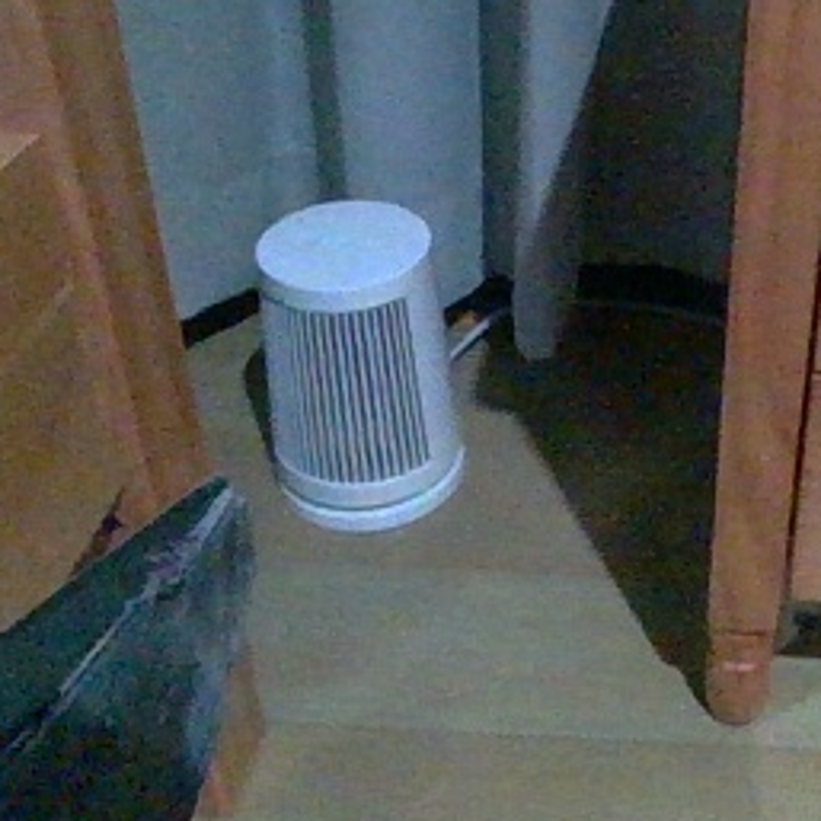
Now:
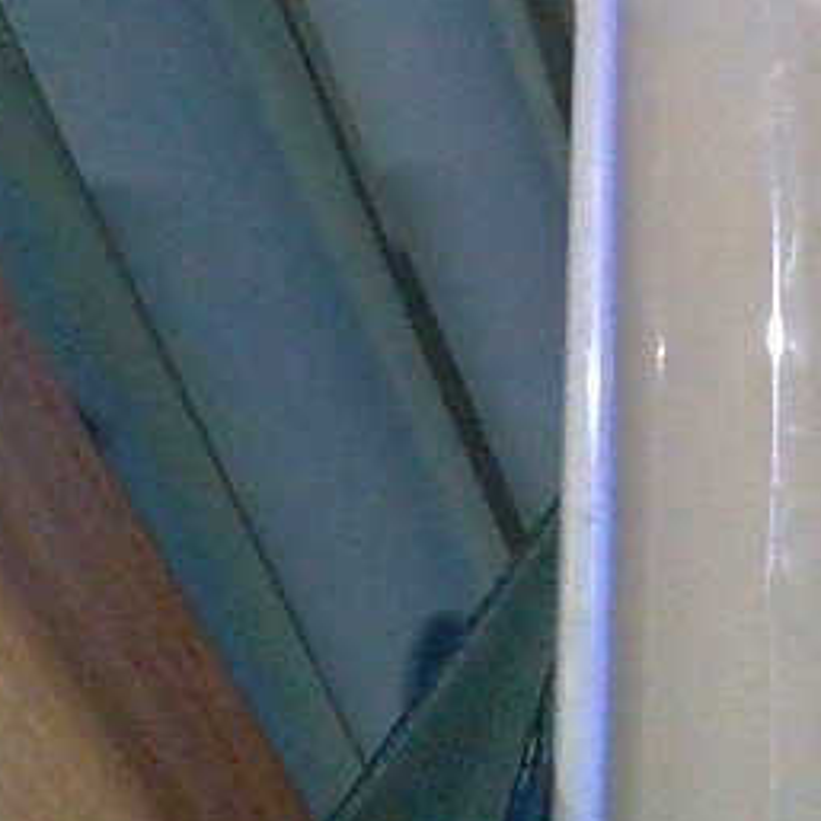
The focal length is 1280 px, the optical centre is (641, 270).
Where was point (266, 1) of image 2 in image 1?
out of view
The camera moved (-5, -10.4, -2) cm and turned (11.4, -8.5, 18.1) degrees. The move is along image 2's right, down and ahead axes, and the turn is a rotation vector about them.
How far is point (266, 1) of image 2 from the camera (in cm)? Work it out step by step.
Same point in image 1: out of view, so can't triangulate
Depth ≈ 72.2 cm
